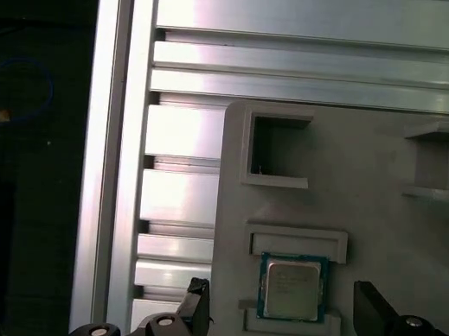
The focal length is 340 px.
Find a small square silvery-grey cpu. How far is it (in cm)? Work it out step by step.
Position in the image: (291, 279)
Opposite edges: (289, 320), (295, 256)
Size in the image = sqrt((295 - 289)^2 + (320 - 256)^2) = 64 px
Physical size ≈ 3.5 cm
Distance = focal length * physical size / size in the image = 340 * 3.5 / 64 = 18.6 cm
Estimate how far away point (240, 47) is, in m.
0.21
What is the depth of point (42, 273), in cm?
105.9
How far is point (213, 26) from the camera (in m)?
0.21
